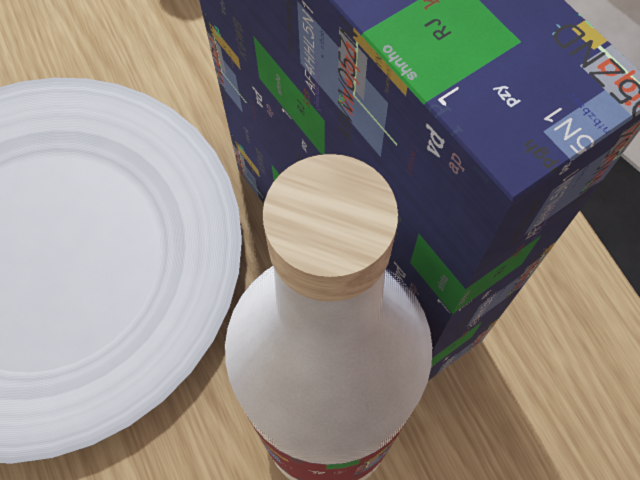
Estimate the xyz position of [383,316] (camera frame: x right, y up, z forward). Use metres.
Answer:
(0.019, -0.023, 0.222)

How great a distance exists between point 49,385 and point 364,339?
295 millimetres

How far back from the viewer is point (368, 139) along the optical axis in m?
0.263

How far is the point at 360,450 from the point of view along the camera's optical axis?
0.857 feet

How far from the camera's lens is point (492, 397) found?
17.55 inches

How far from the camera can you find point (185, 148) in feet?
1.630

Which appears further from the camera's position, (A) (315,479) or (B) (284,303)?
(A) (315,479)

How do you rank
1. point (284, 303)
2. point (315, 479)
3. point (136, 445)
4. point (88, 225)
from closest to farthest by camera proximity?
point (284, 303), point (315, 479), point (136, 445), point (88, 225)

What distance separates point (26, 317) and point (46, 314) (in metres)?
0.013

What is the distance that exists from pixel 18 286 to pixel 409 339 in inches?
12.58

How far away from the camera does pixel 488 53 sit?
0.711 feet

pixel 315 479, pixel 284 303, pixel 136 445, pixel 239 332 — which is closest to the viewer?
pixel 284 303

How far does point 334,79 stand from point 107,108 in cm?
29.7

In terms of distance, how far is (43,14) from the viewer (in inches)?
22.13

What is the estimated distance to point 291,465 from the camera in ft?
1.070

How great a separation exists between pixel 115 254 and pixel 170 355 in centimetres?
8.3

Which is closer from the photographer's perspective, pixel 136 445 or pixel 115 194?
pixel 136 445

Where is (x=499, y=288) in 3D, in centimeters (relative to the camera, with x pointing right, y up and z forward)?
(7.8, -2.1, 31.8)

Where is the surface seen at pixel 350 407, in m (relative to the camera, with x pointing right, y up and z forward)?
(0.010, -0.054, 0.236)

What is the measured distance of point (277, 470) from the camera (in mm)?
430

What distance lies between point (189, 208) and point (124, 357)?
0.105 m

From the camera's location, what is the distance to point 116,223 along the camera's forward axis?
1.603 ft
